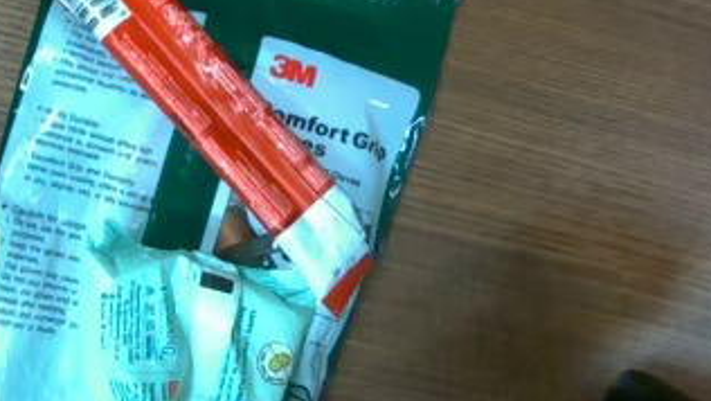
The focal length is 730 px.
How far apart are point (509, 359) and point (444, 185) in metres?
0.07

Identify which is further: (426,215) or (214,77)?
(426,215)

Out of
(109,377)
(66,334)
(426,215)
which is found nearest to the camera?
(109,377)

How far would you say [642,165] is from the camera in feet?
0.99

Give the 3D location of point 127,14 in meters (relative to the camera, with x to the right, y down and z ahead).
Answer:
(-0.071, -0.058, 0.219)

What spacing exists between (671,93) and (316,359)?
6.81 inches

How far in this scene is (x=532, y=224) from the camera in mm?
288

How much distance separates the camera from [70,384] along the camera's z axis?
0.732 feet

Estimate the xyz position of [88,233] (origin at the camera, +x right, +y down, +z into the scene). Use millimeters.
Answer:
(-87, 11, 229)

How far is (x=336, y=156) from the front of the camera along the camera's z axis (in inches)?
9.82

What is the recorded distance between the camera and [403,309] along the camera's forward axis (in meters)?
0.28

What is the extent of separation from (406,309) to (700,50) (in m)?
0.15

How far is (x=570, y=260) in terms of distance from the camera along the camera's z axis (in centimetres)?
29.3

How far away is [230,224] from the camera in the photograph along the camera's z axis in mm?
242

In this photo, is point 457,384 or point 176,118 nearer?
point 176,118

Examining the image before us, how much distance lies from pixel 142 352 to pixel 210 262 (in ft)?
0.11

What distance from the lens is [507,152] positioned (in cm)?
28.5

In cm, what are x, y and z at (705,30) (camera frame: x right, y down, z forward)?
(13.4, -6.7, 30.8)

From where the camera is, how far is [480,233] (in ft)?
0.93

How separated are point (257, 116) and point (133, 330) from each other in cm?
7.6

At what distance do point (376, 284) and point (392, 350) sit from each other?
24 millimetres

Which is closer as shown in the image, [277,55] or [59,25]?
[59,25]

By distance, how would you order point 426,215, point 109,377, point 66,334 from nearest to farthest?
point 109,377, point 66,334, point 426,215
